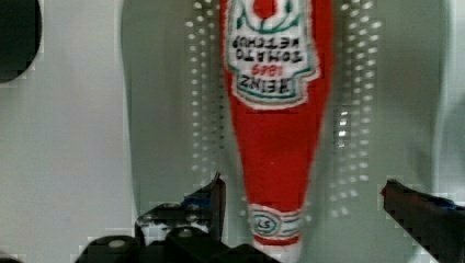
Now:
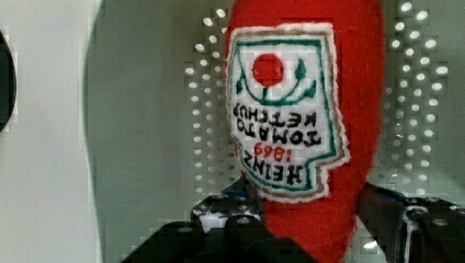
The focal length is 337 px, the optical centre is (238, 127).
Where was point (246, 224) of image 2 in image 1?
on the gripper
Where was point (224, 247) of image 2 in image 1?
on the gripper
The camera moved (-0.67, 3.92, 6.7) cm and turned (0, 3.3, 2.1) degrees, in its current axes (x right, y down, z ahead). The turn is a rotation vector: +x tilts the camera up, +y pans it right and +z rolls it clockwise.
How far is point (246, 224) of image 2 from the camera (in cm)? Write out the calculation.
Same point in image 1: it moves with the camera, so can't triangulate
Depth by eye ≈ 10.8 cm
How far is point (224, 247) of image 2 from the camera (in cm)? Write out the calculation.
Same point in image 1: it moves with the camera, so can't triangulate
Depth by eye ≈ 10.4 cm
